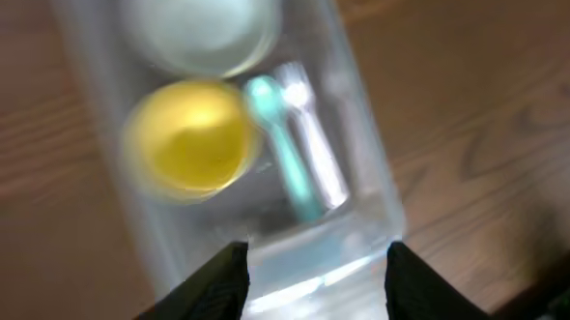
Looking at the image, is the container near <372, 199> situated on the gripper's left or right?
1. left 2. right
2
What advance is still needed to bring the fingertips level with the container near <372, 199>?
1. 22 centimeters 2. 14 centimeters 3. 8 centimeters
1
